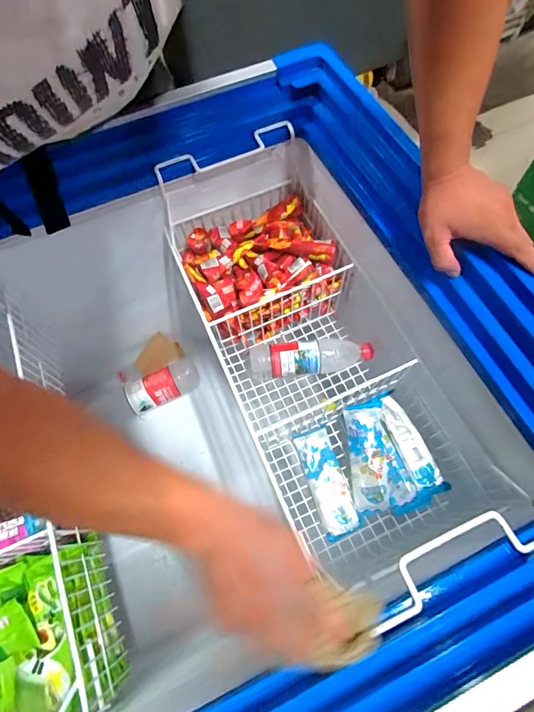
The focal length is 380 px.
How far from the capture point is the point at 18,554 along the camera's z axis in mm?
530

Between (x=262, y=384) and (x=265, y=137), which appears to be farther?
(x=262, y=384)

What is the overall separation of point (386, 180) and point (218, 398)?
68.7 cm

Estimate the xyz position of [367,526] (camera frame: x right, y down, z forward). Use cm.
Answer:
(16.5, 28.2, 62.5)

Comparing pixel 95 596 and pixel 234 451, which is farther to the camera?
pixel 234 451

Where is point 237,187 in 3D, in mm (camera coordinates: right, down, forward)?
(-53, -307, 691)

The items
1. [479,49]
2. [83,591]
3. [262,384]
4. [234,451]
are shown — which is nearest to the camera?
[479,49]

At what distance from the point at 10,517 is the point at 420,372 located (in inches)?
25.40

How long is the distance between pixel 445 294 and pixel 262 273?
0.301 m

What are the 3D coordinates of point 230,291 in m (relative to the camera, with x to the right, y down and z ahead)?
(-0.067, -0.118, 0.694)

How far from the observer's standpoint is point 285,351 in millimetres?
684

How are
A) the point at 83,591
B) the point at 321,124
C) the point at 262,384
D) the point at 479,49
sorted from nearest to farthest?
the point at 479,49
the point at 83,591
the point at 321,124
the point at 262,384

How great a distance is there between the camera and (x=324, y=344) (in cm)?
70.6

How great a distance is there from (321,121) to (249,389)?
473 millimetres

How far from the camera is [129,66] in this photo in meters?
0.262

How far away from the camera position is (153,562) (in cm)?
86.9

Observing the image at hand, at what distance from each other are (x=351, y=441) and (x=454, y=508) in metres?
0.196

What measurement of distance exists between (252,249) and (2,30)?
0.560 metres

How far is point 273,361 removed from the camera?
2.247 feet

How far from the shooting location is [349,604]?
35.2cm

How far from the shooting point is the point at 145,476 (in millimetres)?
322

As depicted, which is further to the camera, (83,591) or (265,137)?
(265,137)

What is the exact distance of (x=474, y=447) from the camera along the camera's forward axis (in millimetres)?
527
